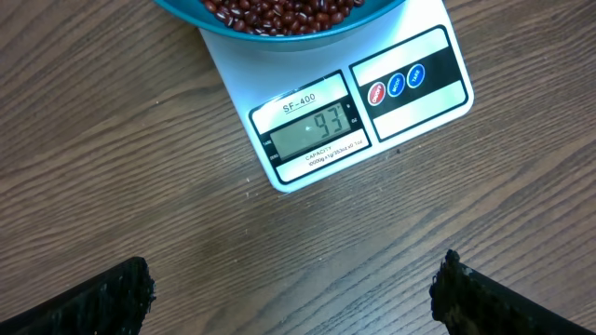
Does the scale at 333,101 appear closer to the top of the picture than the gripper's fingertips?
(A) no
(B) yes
(B) yes
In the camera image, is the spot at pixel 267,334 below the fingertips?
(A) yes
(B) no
(A) yes
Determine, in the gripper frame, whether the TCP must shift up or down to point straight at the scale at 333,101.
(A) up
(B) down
(A) up
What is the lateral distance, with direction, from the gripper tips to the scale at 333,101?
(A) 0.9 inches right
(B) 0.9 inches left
(A) 0.9 inches right
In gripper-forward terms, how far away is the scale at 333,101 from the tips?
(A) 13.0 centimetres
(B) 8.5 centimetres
(A) 13.0 centimetres
